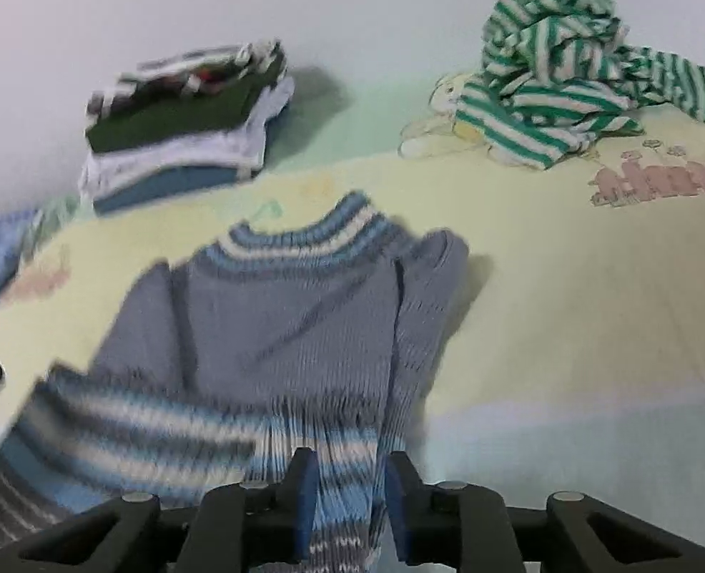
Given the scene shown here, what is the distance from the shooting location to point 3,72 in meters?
0.74

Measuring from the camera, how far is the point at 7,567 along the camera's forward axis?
2.21 inches

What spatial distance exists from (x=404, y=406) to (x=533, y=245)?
6.18 inches

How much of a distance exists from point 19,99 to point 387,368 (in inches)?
34.88

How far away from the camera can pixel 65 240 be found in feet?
1.95

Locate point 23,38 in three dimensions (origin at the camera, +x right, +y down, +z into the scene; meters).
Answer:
(-0.546, -0.429, 0.700)

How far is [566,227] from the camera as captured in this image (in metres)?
0.34

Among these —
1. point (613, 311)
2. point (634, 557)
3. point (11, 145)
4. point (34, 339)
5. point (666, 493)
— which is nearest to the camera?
point (634, 557)

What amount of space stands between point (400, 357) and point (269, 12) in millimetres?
576

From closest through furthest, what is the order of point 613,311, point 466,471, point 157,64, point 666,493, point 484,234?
point 666,493 → point 466,471 → point 613,311 → point 484,234 → point 157,64

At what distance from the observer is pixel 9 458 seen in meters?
0.23

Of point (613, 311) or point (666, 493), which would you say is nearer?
point (666, 493)

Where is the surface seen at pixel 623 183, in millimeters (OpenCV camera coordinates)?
(207, -83, 367)

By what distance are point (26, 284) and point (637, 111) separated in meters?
0.68

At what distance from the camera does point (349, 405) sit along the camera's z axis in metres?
0.24

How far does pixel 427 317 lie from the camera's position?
28.4cm

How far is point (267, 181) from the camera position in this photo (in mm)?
542

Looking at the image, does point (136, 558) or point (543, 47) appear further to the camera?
point (543, 47)

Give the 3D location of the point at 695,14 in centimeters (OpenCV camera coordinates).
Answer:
(44.4, -36.9, 52.5)

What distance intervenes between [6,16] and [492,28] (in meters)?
0.77

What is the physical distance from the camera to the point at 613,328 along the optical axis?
0.862 ft

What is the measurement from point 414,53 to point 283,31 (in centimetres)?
17.8

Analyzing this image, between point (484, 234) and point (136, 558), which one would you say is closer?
point (136, 558)
